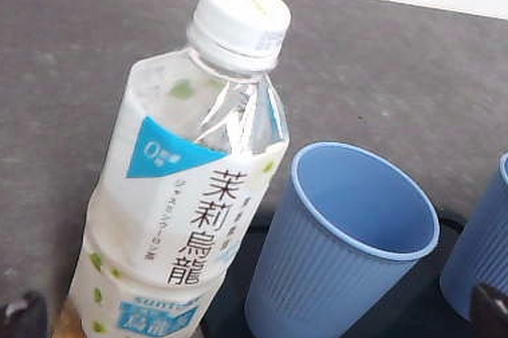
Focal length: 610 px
How far to the left or right of where the gripper is pointing is the jasmine tea bottle? Reply in plain English. -> The off-center distance of the jasmine tea bottle from the gripper centerline is 3.2 cm left.
remaining end effector advance to the jasmine tea bottle? Reply in plain English. -> The approach-axis offset between the TCP and the jasmine tea bottle is 9.3 cm.
